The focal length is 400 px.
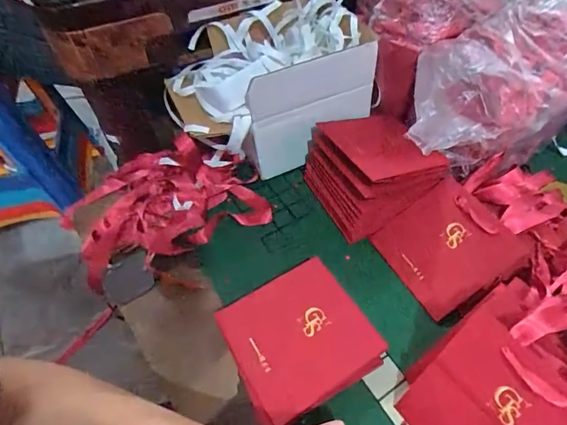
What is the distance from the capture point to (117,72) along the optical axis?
0.610 m

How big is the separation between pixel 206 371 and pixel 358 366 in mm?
161

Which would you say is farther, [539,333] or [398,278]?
[398,278]

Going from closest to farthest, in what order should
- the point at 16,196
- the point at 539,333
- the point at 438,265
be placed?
1. the point at 539,333
2. the point at 438,265
3. the point at 16,196

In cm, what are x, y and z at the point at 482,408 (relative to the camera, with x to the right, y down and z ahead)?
(18.4, 18.2, 35.1)

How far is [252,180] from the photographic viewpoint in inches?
23.56

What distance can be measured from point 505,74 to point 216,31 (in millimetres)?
379

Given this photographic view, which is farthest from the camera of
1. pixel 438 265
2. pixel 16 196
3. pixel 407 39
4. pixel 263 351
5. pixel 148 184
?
pixel 16 196

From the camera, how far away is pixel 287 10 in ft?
1.864

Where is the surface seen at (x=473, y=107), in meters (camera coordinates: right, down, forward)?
(0.210, -0.117, 0.416)

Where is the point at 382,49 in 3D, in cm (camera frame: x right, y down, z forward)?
(14.2, -23.5, 55.4)

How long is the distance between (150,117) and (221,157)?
236mm

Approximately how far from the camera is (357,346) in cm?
42.2

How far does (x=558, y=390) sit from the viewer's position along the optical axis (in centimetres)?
31.7

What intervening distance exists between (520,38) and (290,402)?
0.542 m

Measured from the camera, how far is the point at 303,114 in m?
0.554

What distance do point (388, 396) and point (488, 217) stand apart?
24.3 cm

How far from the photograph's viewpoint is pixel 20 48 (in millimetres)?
864

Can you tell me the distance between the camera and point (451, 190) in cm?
49.4

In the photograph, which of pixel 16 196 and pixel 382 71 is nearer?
pixel 382 71

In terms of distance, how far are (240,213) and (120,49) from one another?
10.57 inches

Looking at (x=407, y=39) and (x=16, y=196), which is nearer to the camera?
(x=407, y=39)

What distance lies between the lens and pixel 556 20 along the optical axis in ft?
1.666
